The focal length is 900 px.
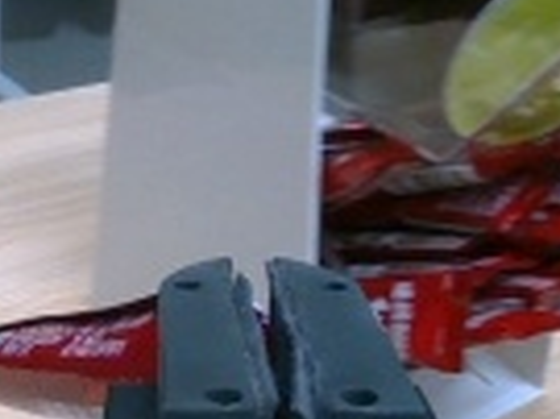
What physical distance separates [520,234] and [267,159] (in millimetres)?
74

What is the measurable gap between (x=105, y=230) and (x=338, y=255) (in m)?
0.10

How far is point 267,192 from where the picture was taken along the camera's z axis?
0.26 m

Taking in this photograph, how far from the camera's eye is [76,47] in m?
2.00

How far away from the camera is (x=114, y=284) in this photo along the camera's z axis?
13.15 inches

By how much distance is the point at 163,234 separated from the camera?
0.30 meters

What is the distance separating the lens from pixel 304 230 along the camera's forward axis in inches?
9.88

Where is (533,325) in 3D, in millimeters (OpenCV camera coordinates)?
(66, 31, 246)

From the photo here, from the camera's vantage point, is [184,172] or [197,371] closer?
[197,371]

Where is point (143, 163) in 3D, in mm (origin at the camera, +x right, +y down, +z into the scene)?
(-47, -15, 302)

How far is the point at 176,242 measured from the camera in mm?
297

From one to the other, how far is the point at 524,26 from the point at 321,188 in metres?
0.07

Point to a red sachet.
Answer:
[39, 350]

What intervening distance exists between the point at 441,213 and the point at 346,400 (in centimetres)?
18.3

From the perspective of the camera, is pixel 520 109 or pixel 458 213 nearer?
pixel 520 109

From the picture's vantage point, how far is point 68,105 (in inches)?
20.34

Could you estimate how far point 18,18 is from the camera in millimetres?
1967

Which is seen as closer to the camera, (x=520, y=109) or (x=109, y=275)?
(x=520, y=109)
